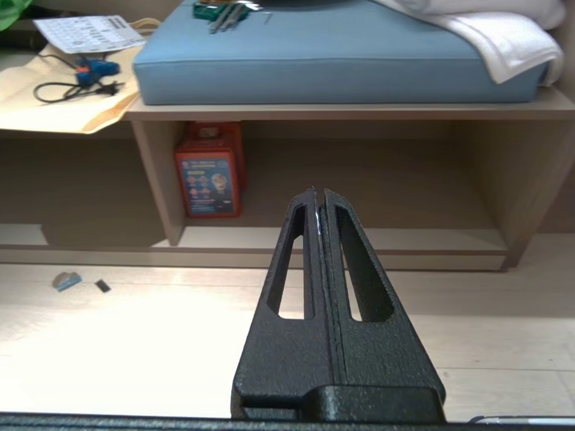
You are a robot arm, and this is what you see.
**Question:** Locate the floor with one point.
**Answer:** [80, 347]

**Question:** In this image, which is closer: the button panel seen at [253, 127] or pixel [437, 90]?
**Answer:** I can't see the button panel here.

